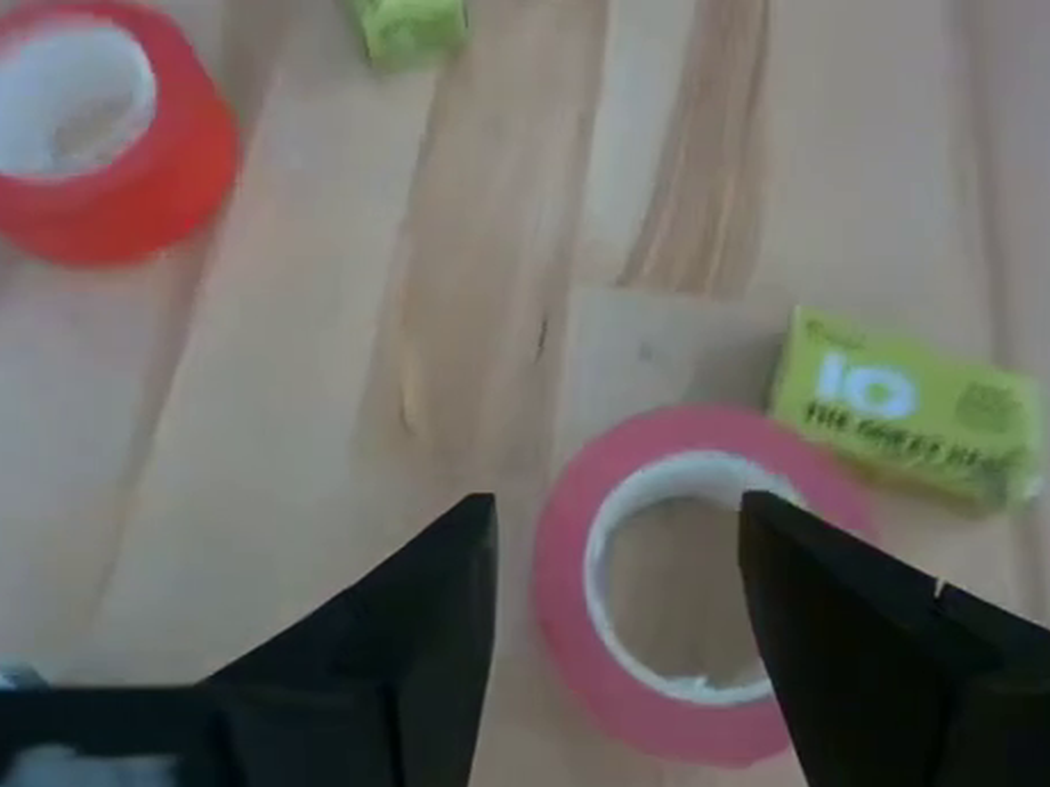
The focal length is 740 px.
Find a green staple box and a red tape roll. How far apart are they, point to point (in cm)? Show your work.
Green staple box: pixel (911, 409), depth ≈ 14.8 cm
Red tape roll: pixel (672, 580), depth ≈ 15.0 cm
Offset across the image ≈ 5.9 cm
Depth offset = 15.0 - 14.8 = 0.2 cm
Total distance = √(offset across the image² + depth offset²) = √(5.9² + 0.2²) = 5.9 cm
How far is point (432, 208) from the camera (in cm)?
18.2
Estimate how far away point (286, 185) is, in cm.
18.5
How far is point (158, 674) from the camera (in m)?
0.14
